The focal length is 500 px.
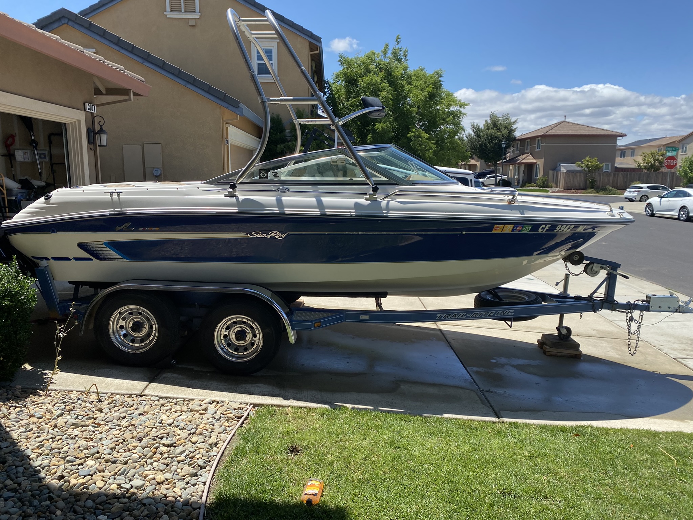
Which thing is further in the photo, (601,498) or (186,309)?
(186,309)

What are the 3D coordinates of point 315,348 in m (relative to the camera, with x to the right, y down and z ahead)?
(-0.34, 0.99, 5.59)

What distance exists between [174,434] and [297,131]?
358cm

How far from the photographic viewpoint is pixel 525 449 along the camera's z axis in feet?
11.6

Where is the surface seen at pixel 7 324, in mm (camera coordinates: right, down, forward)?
(-2629, 497, 3896)

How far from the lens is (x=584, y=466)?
3.37 m

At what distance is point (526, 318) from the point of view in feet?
16.5

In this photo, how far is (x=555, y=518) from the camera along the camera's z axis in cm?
284

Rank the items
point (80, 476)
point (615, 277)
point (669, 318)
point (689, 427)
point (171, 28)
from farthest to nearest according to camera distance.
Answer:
point (171, 28) → point (669, 318) → point (615, 277) → point (689, 427) → point (80, 476)

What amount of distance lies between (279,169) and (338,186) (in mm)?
624

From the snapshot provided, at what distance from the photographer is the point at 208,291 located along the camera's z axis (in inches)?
179

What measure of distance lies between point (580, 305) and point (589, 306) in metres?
0.11

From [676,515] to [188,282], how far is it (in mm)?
4060

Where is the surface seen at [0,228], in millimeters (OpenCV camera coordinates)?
(-3802, -344, 5520)

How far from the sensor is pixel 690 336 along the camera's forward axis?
667 cm

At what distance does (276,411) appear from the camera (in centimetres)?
391

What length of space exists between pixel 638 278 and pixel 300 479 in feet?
31.1

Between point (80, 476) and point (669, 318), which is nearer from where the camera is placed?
point (80, 476)

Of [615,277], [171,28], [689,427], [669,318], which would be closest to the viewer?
[689,427]

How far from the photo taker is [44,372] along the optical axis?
173 inches

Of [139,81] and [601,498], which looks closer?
[601,498]

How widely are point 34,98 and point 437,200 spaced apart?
5.68 metres

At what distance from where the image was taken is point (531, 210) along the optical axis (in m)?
4.62
